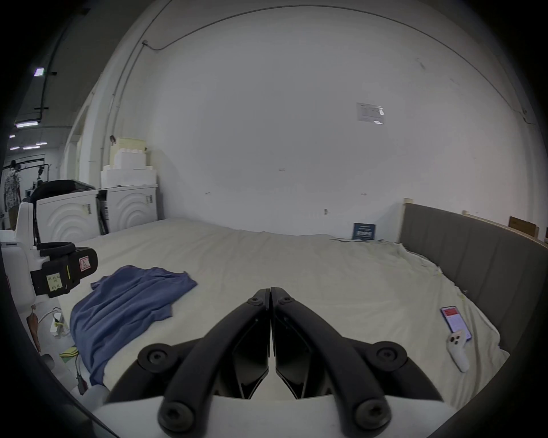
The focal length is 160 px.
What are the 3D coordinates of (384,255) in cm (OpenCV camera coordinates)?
(58.8, 19.4, 72.9)

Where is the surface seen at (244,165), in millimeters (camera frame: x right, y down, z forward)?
(-236, -421, 1209)

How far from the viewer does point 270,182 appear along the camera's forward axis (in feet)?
3.894

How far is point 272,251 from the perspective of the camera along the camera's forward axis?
820 mm

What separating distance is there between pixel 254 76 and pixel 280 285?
5.095ft

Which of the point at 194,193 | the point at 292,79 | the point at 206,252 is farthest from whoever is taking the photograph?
the point at 194,193

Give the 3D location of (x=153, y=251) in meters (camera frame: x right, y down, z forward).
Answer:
(-0.601, 0.160, 0.655)

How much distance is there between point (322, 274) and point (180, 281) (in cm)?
52.0

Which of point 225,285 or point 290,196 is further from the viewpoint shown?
point 290,196

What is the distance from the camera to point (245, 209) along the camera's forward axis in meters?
1.270

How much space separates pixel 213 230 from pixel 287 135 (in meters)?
0.879

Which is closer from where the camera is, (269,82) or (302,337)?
(302,337)

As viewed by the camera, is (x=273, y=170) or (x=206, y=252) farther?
(x=273, y=170)

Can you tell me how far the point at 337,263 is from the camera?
683mm

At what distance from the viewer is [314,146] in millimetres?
1066

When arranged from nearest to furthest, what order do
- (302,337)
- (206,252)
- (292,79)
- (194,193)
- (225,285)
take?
(302,337), (225,285), (206,252), (292,79), (194,193)

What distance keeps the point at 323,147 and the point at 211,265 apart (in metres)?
1.028

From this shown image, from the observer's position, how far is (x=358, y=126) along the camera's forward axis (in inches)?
37.77

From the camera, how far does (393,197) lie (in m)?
0.989

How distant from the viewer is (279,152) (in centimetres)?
113.0

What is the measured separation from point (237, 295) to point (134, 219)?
4.313 feet

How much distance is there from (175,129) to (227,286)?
163.9 centimetres

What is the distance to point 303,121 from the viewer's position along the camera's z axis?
1.048 meters
